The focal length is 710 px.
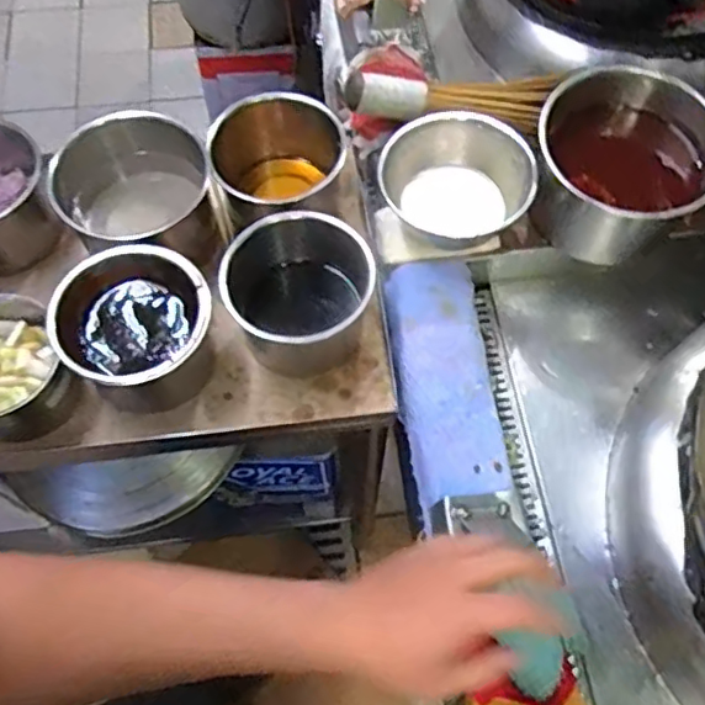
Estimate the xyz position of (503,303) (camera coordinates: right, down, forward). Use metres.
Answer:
(0.186, -0.060, 0.878)

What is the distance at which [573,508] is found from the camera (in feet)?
2.513

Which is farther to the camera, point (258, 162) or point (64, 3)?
point (64, 3)

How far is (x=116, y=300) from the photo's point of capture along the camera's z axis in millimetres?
747

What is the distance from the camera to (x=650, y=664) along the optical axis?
700 millimetres

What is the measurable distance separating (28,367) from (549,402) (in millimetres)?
562

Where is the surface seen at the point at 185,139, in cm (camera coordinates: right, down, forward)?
(-20.4, -25.9, 86.9)

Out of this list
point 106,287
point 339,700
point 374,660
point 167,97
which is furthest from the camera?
point 167,97

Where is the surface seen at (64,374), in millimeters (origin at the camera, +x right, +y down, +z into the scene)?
(-288, 22, 714)

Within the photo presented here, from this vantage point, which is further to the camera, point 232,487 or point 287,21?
point 287,21

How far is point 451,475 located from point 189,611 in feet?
1.173

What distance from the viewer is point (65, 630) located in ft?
1.265

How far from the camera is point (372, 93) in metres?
0.843

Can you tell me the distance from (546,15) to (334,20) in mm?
292

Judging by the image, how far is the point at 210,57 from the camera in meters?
1.576

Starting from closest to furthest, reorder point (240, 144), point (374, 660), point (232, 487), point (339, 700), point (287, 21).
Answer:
1. point (374, 660)
2. point (240, 144)
3. point (232, 487)
4. point (339, 700)
5. point (287, 21)

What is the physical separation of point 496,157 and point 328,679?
99.9 cm

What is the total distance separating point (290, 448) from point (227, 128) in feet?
1.337

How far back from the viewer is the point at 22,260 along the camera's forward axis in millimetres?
843

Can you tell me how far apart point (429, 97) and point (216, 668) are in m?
0.671

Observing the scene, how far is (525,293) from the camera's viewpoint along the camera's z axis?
2.958ft

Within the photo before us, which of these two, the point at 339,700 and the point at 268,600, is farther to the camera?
the point at 339,700

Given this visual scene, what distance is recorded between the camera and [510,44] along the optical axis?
3.275ft
